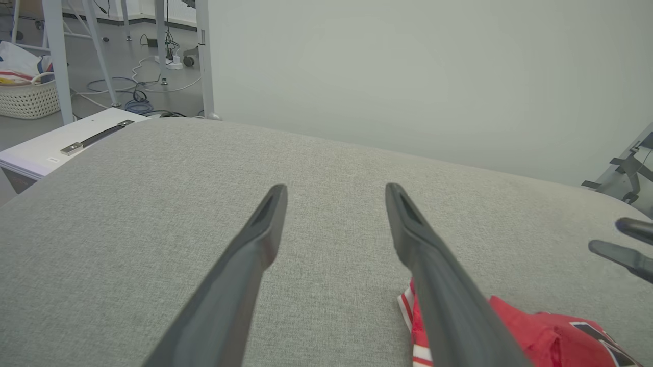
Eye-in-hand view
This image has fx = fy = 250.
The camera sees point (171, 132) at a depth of 394 mm.
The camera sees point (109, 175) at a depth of 292 mm.
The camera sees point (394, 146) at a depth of 714 mm.
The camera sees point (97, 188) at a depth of 271 mm.
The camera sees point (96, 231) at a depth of 227 mm.
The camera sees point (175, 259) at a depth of 217 mm.
